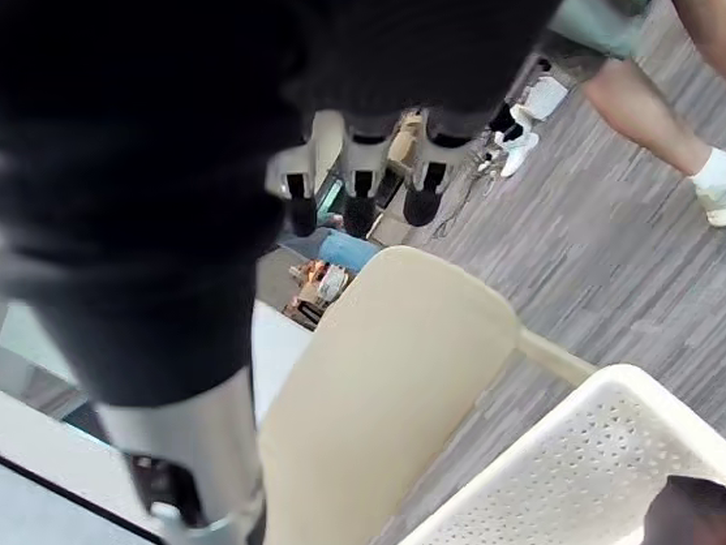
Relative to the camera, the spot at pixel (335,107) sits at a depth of 0.069 m.
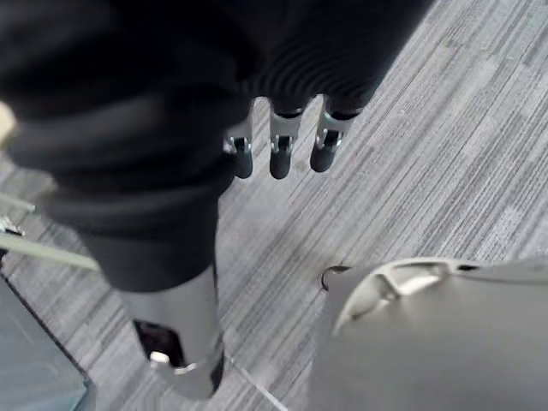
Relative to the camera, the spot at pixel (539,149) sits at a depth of 0.553 m.
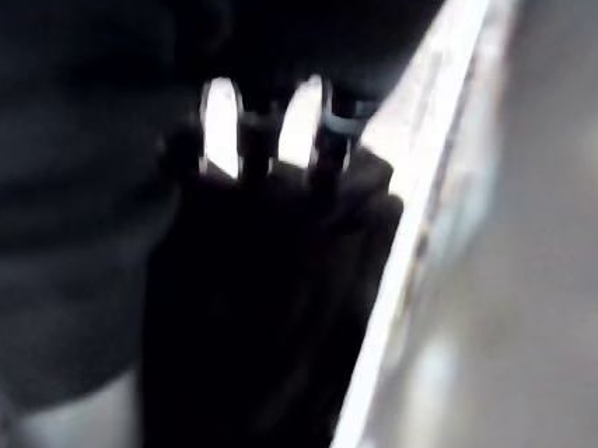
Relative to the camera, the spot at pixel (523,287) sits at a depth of 0.072 m.
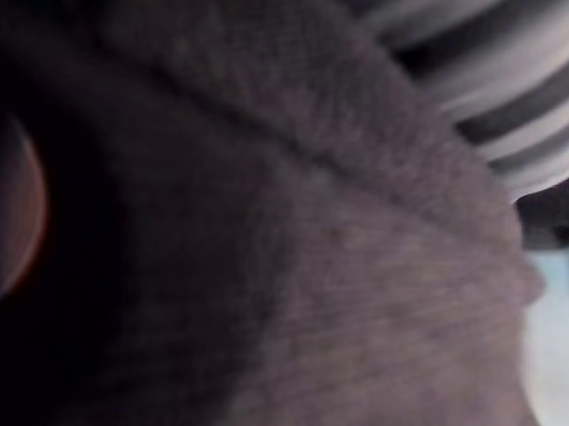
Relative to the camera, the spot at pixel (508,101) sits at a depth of 0.061 m.
